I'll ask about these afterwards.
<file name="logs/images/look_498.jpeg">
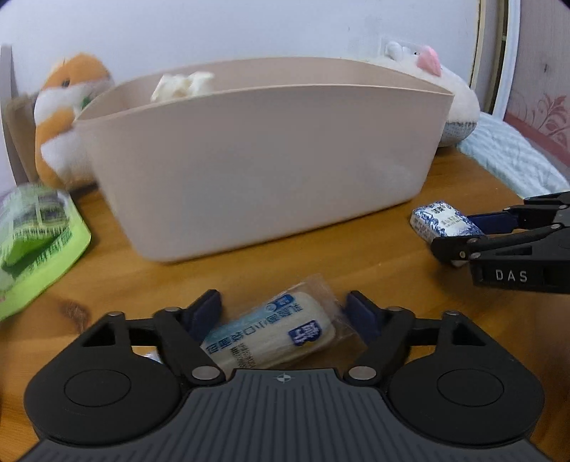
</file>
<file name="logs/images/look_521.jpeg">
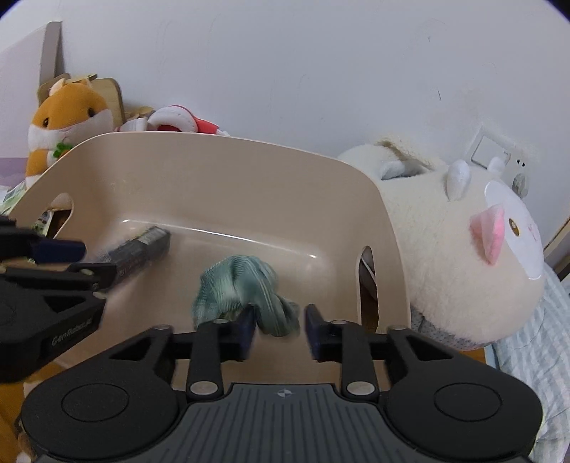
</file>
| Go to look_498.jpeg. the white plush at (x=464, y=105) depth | 26.5 cm. |
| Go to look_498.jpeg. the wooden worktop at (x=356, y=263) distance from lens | 18.7 cm. |
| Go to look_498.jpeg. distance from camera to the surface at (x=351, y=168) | 17.1 cm. |
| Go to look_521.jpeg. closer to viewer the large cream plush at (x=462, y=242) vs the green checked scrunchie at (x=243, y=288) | The green checked scrunchie. |
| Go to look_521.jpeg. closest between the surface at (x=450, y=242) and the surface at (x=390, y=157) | The surface at (x=450, y=242). |
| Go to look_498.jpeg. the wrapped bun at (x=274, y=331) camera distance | 11.6 cm. |
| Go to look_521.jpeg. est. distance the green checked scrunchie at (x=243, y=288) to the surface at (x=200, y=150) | 15.0 cm. |
